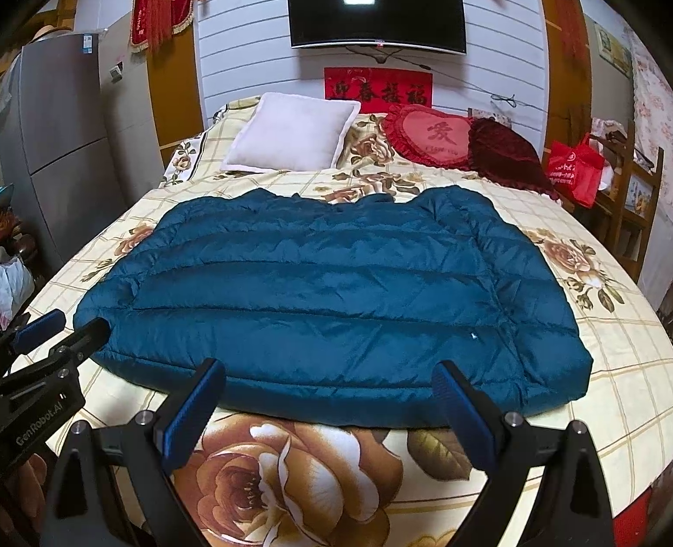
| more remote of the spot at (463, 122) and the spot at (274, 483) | spot at (463, 122) |
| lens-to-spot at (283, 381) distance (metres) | 0.17 |
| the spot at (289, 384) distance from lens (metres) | 0.17 |
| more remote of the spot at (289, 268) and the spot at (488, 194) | spot at (488, 194) |
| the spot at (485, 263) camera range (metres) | 0.24 |
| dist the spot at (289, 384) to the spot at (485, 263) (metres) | 0.22 |
